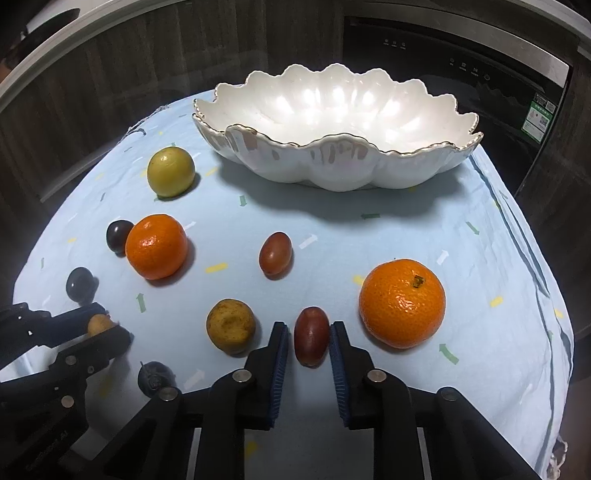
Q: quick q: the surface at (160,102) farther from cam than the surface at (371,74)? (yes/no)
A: Yes
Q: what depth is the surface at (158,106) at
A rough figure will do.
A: 0.51 meters
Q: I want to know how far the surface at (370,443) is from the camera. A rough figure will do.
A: 0.08 meters
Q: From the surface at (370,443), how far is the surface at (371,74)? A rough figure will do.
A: 0.41 meters
